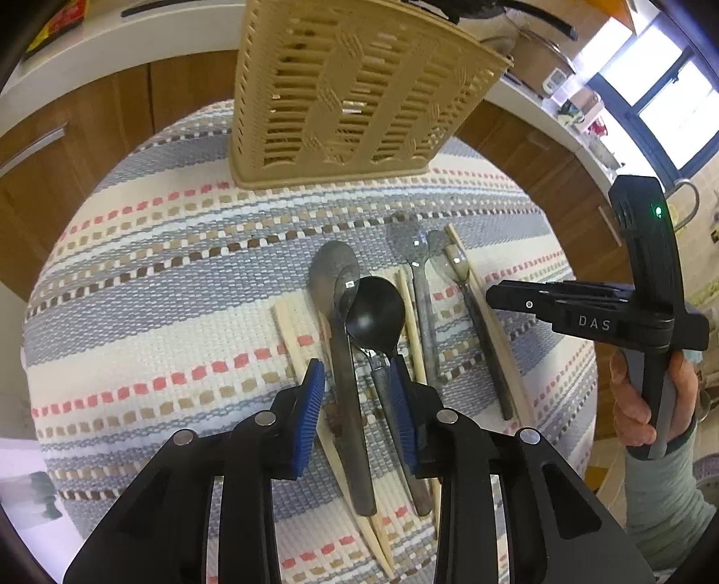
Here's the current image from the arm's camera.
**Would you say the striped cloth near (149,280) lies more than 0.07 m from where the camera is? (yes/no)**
Yes

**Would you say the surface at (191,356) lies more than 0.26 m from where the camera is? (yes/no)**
No

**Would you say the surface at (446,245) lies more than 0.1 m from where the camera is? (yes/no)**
Yes

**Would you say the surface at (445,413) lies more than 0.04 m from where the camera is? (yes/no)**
Yes

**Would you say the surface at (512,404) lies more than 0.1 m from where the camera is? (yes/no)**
Yes

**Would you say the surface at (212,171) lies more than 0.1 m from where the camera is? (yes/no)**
Yes

